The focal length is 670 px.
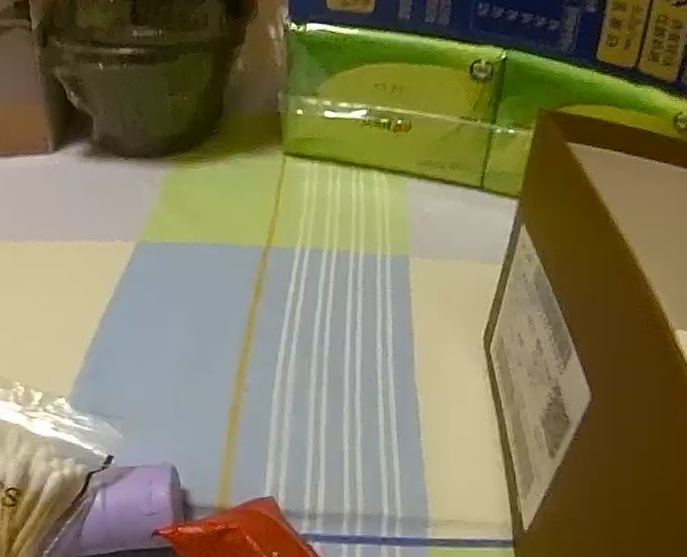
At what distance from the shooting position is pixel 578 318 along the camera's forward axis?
0.192 m

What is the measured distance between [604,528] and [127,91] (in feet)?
1.107

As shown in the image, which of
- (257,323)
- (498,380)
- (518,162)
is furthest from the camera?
(518,162)

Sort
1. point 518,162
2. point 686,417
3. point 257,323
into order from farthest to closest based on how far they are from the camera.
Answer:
point 518,162 → point 257,323 → point 686,417

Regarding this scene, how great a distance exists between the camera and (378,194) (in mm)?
405

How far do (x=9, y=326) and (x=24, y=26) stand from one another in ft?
0.659

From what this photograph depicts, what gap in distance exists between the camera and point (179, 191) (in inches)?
15.19

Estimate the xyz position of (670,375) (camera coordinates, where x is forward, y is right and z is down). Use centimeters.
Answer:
(13.5, 7.2, 1.7)

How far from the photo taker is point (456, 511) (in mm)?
232

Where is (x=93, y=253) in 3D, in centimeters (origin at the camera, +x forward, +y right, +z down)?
(33.1, -12.5, -1.5)

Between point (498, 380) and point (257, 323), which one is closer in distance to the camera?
point (498, 380)

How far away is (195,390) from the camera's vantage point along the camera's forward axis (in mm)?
263

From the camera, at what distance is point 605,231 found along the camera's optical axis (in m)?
0.179

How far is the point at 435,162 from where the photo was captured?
16.31 inches

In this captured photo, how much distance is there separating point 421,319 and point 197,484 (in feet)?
0.442

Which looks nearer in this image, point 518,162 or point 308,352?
point 308,352

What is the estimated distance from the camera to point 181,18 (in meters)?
0.361

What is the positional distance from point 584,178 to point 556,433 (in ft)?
0.253

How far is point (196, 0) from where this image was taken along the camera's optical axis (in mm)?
360

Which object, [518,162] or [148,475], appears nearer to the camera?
[148,475]

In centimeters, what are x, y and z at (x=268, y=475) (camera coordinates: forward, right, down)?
(23.4, -2.6, 7.0)

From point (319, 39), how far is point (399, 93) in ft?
0.178

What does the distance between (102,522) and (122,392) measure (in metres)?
0.075
